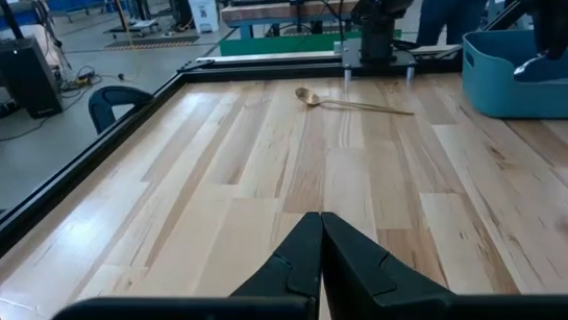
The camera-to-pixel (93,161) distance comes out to 41.5 centimetres.
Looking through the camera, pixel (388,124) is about 44.2 centimetres away.
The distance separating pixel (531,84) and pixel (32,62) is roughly 373.4 centimetres.
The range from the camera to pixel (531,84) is 38.2 centimetres.
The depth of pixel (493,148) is 36.9 centimetres.
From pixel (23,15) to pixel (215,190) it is 480.1 centimetres.
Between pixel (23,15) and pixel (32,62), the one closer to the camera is pixel (32,62).
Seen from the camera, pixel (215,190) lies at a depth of 35.2 centimetres.
